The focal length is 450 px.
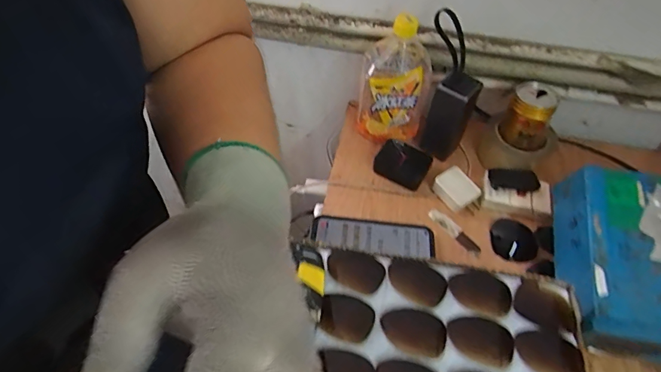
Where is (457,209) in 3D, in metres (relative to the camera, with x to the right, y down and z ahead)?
(0.179, 0.033, 0.634)

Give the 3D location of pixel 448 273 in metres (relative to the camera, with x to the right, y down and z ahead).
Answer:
(0.119, 0.088, 0.452)

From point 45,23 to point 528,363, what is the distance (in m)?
0.442

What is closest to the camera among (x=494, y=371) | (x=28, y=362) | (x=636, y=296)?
(x=28, y=362)

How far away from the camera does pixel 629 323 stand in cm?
45.8

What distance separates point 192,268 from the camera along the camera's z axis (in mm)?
178

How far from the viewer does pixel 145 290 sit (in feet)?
0.575

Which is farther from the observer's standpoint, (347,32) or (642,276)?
(347,32)

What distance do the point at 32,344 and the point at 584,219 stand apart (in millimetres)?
514

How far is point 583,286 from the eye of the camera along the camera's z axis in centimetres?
48.0

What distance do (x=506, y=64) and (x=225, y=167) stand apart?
53.7cm

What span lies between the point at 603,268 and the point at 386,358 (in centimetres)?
26.0

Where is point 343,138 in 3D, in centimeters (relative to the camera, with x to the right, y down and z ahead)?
(2.0, -7.5, 71.0)

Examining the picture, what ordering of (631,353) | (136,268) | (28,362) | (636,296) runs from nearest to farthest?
(136,268)
(28,362)
(636,296)
(631,353)

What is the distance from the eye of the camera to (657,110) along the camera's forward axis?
2.255ft

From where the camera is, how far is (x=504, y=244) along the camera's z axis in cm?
62.8

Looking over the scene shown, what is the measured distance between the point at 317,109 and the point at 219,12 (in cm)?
47.6

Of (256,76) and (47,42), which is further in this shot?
(256,76)

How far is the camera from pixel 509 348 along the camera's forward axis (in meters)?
0.411

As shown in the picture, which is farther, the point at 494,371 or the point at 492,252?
the point at 492,252

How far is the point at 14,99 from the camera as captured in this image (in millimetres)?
243

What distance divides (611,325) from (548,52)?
0.371m

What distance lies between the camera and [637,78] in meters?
0.623
